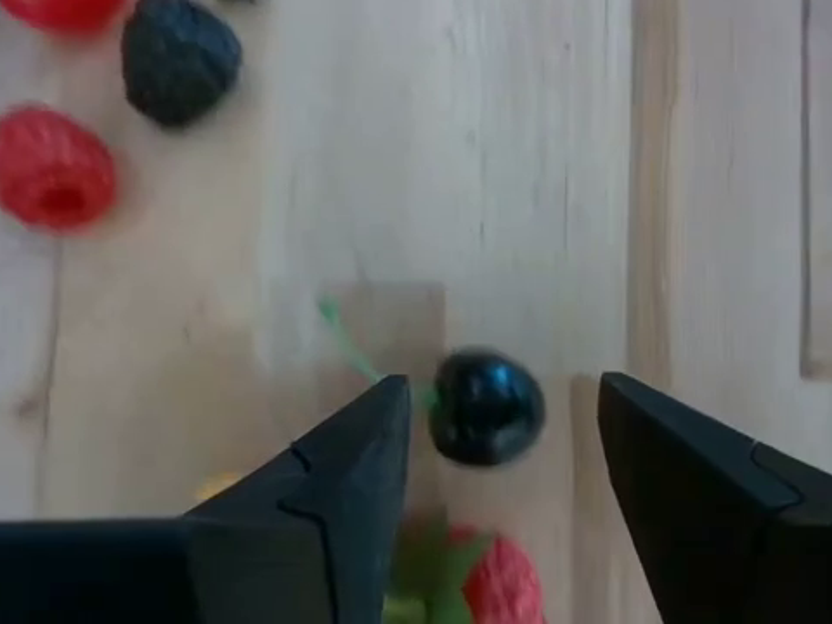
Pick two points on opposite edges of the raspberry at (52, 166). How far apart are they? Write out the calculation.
Physical span ≈ 2.3 cm
Endpoints: (25, 222), (75, 122)
Span in the image = sqrt((75 - 25)^2 + (222 - 122)^2) = 112 px
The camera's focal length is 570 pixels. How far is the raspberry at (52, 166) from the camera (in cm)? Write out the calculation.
Depth = focal length * physical span / span in the image = 570 * 2.3 / 112 = 11.7 cm
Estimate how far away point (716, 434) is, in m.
0.080
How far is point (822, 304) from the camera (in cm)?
14.0
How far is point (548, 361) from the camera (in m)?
0.135
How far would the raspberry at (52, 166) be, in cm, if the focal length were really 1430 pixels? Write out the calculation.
Depth = focal length * physical span / span in the image = 1430 * 2.3 / 112 = 29.4 cm
